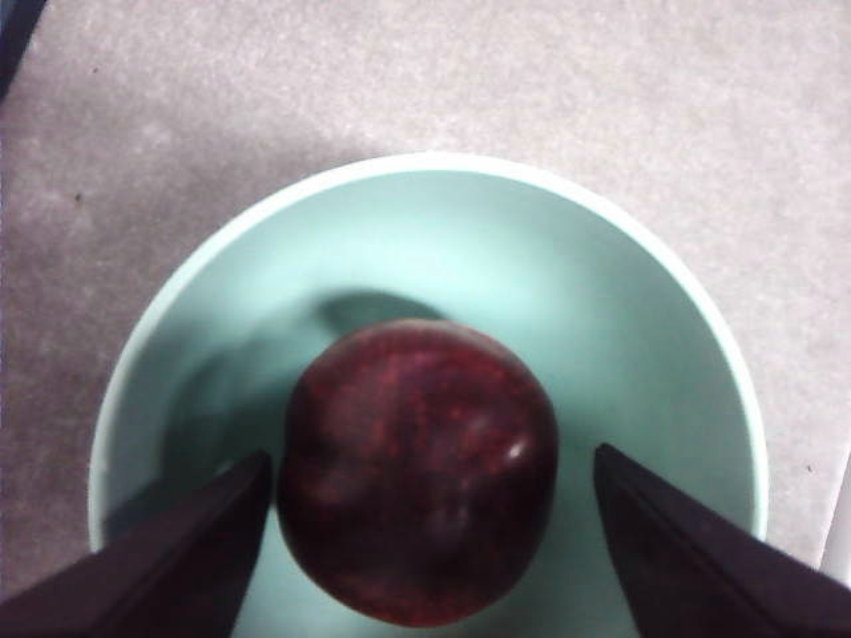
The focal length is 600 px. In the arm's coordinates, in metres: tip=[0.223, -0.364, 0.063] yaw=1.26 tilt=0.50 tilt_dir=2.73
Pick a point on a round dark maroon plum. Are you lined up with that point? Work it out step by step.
Round dark maroon plum: at (416, 472)
Spot straight below the gripper: (440, 465)
Error right in the image: about -0.005 m
Error up in the image: about 0.000 m
Image right, in the arm's axes = (cos(yaw), sin(yaw)) = (cos(1.26), sin(1.26)) = (0.306, 0.952)
Image up, in the arm's axes = (-sin(yaw), cos(yaw)) = (-0.952, 0.306)
Move = error right * image right + error up * image up = -0.005 * (0.306, 0.952) + 0.000 * (-0.952, 0.306) = (-0.002, -0.005) m
Target = tip + move = (0.223, -0.364) + (-0.002, -0.005) = (0.221, -0.369) m
Length of the move = sqrt((-0.002)^2 + (-0.005)^2) = 0.005 m
Lined up (within 0.02 m)? 0.005 < 0.02, so yes
